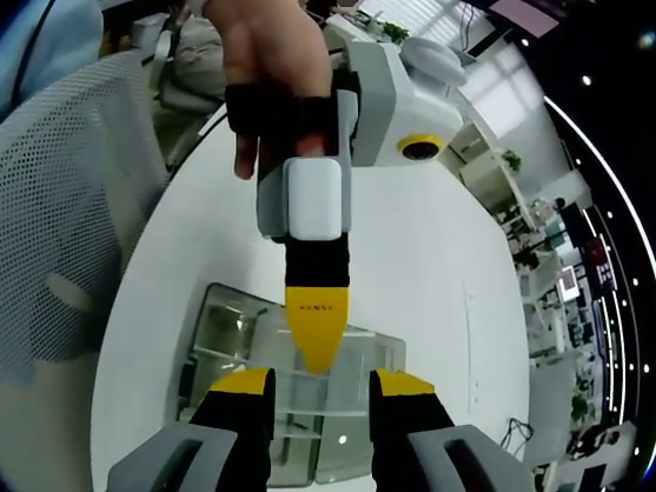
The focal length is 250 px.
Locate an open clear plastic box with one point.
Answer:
(222, 326)

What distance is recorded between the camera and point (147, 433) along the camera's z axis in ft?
0.394

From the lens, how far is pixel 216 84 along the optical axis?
70.2cm

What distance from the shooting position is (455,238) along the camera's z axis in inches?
22.24

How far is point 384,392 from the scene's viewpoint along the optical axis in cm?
7.9

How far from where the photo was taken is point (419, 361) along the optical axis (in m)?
0.324

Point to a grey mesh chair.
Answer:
[40,232]

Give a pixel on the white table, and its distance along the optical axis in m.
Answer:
(451, 267), 0.491 m

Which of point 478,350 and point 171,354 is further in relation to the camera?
point 478,350

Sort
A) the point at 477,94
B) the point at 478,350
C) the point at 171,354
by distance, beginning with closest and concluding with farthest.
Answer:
the point at 171,354 → the point at 478,350 → the point at 477,94

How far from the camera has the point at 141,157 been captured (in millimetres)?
179

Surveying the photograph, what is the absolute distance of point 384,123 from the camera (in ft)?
0.363

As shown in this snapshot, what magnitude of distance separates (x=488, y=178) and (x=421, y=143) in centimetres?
388.2

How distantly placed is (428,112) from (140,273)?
0.814 ft

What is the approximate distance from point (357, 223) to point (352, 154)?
22.5cm

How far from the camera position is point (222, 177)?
10.69 inches

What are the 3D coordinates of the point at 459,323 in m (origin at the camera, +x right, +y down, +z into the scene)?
(0.264, 0.150, 0.429)

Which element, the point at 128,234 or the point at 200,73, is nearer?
the point at 128,234

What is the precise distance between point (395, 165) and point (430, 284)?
1.056 ft

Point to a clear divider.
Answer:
[333, 399]

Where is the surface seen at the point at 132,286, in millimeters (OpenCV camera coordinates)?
(-174, 34, 170)
